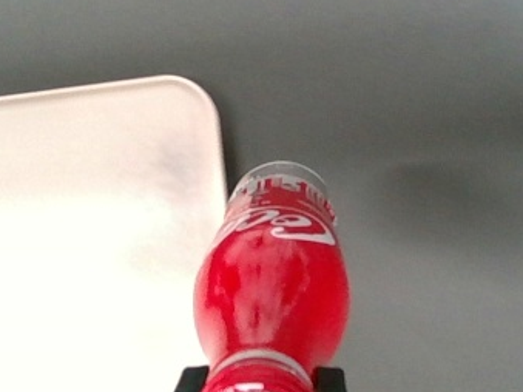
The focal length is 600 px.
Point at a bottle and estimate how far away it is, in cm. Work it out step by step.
Pixel: (270, 294)
Edge pixels: (198, 336), (340, 339)
Apparent size = sqrt((340 - 198)^2 + (339 - 336)^2) = 142 px
Real size: about 3.9 cm
Distance = focal length * real size / apparent size = 600 * 3.9 / 142 = 16.5 cm
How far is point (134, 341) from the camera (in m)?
0.434
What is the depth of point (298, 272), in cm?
16.4
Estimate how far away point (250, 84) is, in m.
0.404
